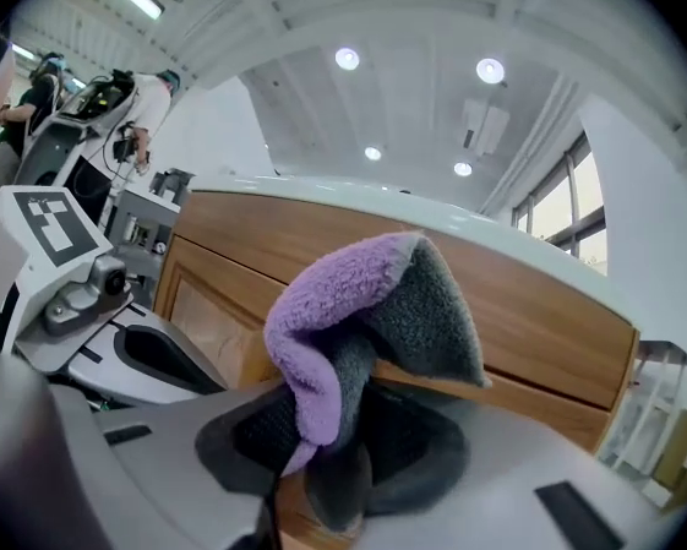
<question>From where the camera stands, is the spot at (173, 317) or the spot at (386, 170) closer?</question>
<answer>spot at (173, 317)</answer>
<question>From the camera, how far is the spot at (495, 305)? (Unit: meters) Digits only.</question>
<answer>0.102</answer>
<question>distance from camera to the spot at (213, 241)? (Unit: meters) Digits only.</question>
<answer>0.190</answer>
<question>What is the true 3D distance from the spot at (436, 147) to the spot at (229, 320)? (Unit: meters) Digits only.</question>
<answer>5.952</answer>
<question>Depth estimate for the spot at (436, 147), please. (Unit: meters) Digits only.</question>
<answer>4.203</answer>
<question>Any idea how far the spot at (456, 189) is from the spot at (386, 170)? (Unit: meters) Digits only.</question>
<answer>2.298</answer>
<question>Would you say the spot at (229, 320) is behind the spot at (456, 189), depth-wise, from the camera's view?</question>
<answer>No</answer>
